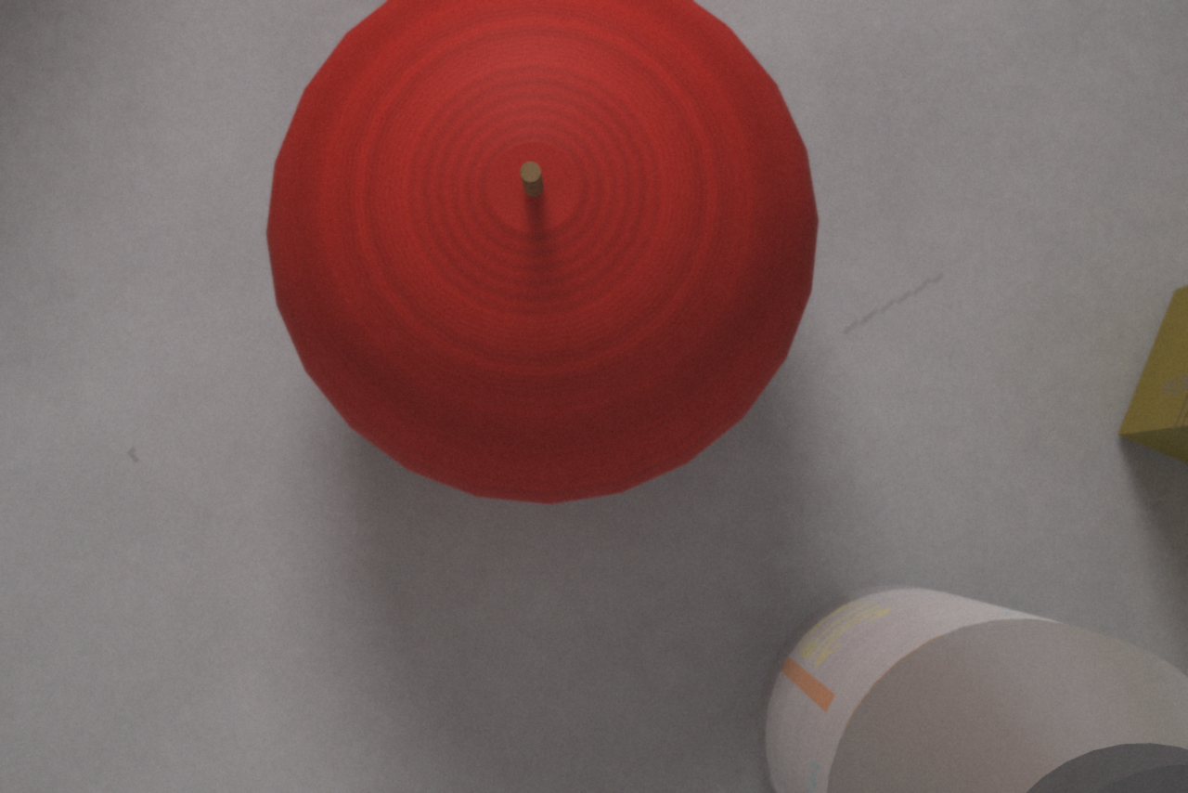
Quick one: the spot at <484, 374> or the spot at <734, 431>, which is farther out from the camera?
The spot at <734, 431>
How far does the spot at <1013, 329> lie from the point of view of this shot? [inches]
11.5 inches
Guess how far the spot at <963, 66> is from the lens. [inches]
11.6 inches
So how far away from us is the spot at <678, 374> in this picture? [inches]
9.0 inches
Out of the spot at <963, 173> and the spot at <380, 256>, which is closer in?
The spot at <380, 256>
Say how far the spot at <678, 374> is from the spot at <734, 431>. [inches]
2.5 inches
